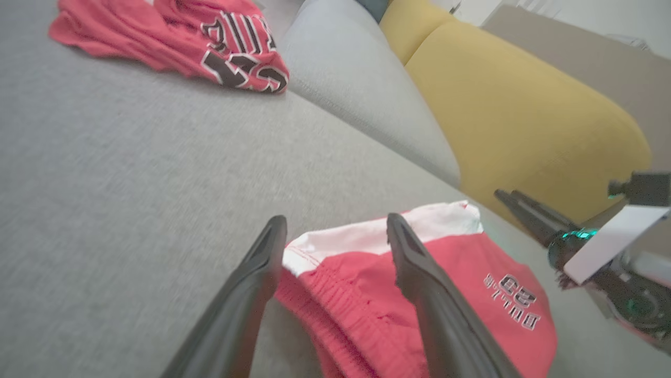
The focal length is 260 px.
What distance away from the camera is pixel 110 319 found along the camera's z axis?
10.6 centimetres

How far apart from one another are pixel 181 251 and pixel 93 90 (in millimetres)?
140

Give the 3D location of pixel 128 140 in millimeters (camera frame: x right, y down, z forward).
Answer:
(-132, -38, 160)

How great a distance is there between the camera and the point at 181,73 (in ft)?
0.755

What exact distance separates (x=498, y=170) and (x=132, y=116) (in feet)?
2.428

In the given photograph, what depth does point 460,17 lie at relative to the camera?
1.755m

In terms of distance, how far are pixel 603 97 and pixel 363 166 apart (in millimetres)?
673

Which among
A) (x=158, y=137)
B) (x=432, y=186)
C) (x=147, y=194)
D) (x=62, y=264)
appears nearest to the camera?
(x=62, y=264)

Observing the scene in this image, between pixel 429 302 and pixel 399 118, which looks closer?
pixel 429 302

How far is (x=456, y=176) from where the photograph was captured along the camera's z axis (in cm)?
67.1

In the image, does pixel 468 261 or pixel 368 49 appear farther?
pixel 368 49

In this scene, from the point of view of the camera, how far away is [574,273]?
207mm

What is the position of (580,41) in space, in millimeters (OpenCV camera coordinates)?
(941, -612, 922)

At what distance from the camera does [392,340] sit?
11.8 centimetres

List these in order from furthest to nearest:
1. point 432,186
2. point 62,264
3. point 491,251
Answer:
1. point 432,186
2. point 491,251
3. point 62,264

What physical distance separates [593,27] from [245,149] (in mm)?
1825

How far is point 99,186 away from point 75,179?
0.039 feet

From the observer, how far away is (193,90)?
0.735ft

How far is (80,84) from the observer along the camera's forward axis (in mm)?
169

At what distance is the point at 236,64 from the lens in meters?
0.252

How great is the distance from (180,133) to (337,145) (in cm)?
16.4

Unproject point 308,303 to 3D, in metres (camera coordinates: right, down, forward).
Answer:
(-0.014, 0.053, 0.131)

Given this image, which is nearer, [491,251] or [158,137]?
[158,137]
